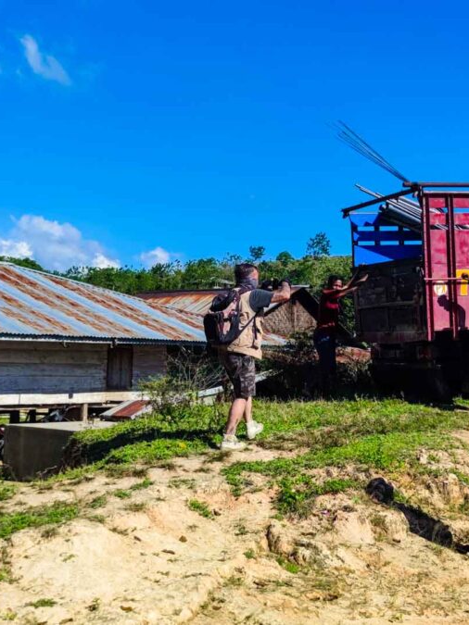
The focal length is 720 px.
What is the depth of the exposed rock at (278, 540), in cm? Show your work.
Edge pixels: (277, 521), (277, 555)
Physical span ~ 26.5 cm
Span in the image = 555 - 521 = 34 px
Distance = focal length * physical span / span in the image = 720 * 26.5 / 34 = 561.2 cm
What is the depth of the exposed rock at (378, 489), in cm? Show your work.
Edge pixels: (368, 482), (394, 499)
Physical span ~ 28.5 cm
Span in the image = sqrt((394 - 368)**2 + (499 - 482)**2) = 31 px
Distance = focal length * physical span / span in the image = 720 * 28.5 / 31 = 661.9 cm
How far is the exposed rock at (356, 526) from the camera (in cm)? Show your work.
Edge pixels: (332, 527), (372, 527)
Physical span ~ 32.2 cm
Span in the image = 372 - 332 = 40 px
Distance = focal length * physical span / span in the image = 720 * 32.2 / 40 = 579.6 cm
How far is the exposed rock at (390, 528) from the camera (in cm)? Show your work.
Edge pixels: (371, 524), (408, 524)
Physical span ~ 30.7 cm
Span in the image = 408 - 371 = 37 px
Distance = focal length * physical span / span in the image = 720 * 30.7 / 37 = 597.4 cm
